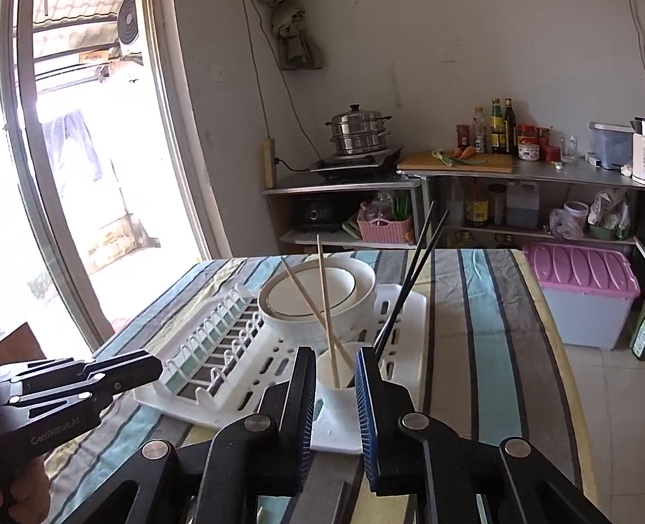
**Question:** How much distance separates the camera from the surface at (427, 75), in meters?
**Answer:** I'd say 1.205 meters.

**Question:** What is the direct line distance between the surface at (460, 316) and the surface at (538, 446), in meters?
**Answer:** roughly 0.203 meters

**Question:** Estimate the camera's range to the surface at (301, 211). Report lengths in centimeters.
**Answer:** It's roughly 147.1 centimeters from the lens.

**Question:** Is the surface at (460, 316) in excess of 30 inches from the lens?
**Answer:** nope

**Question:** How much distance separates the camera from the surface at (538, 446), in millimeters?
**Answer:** It's about 205 millimeters away.

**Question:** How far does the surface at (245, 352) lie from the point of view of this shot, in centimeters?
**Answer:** 38.0 centimeters from the camera.

